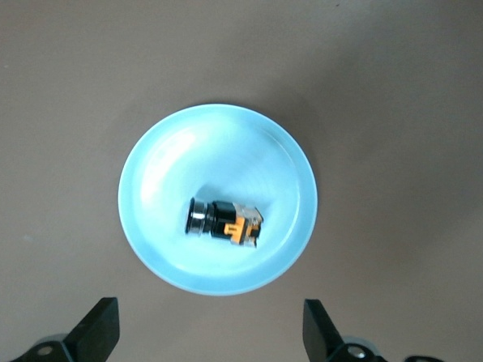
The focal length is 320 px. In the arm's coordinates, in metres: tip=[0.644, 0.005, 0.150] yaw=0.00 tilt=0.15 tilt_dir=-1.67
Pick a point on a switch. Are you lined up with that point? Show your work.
Switch: at (224, 223)
Going straight down, the gripper lands at: (220, 236)
Gap right in the picture ≈ 0.003 m
Gap up in the picture ≈ 0.013 m
Picture right, in the arm's axes = (cos(yaw), sin(yaw)) = (cos(0.00), sin(0.00)) = (1.000, 0.000)
Picture up, in the arm's axes = (-sin(yaw), cos(yaw)) = (0.000, 1.000)
Move = gap right × picture right + gap up × picture up = 0.003 × (1.000, 0.000) + 0.013 × (0.000, 1.000) = (0.003, 0.013) m
Goal = tip + move = (0.644, 0.005) + (0.003, 0.013) = (0.647, 0.018) m
Distance to move = √(0.003² + 0.013²) = 0.013 m
Lined up (within 0.02 m)? 0.013 < 0.02, so yes
